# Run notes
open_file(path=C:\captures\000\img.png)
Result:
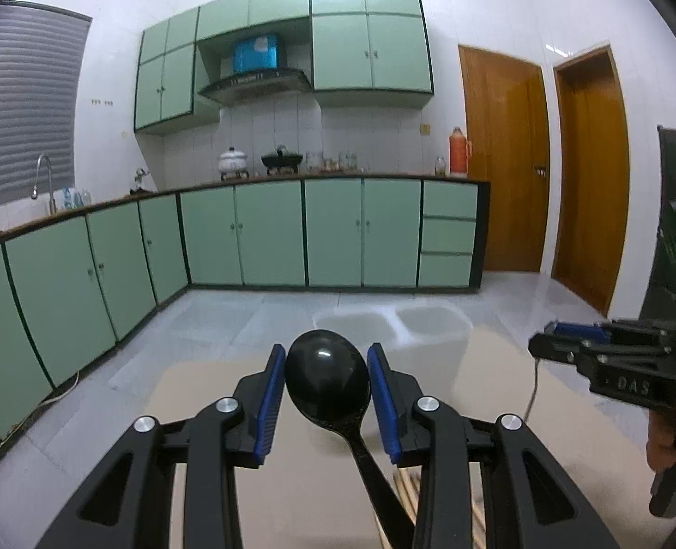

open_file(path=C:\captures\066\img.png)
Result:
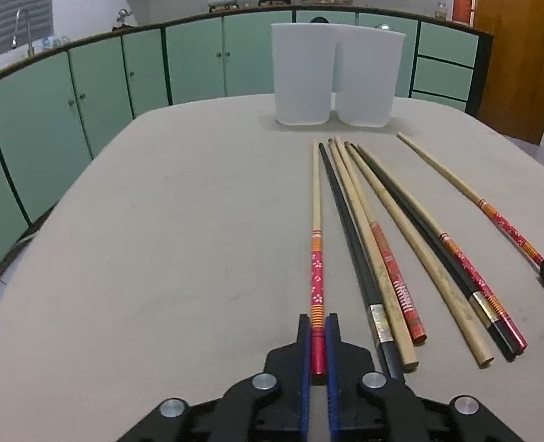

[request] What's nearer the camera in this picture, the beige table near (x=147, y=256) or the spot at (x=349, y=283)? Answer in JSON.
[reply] {"answer": "spot at (x=349, y=283)"}
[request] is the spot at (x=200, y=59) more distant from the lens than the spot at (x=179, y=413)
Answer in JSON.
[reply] {"answer": true}
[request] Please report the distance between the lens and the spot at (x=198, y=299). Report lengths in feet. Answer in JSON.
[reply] {"answer_ft": 0.5}
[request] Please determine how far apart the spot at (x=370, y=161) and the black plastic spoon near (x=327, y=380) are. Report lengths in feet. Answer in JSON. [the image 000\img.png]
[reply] {"answer_ft": 7.4}
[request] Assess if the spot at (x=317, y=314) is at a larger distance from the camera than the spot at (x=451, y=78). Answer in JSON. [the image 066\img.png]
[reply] {"answer": false}
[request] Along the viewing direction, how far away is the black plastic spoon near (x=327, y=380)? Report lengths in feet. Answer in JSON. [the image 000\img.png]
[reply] {"answer_ft": 0.3}
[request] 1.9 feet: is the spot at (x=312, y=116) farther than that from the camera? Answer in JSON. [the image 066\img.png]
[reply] {"answer": false}
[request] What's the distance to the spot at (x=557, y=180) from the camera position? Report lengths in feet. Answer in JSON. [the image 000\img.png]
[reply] {"answer_ft": 6.3}
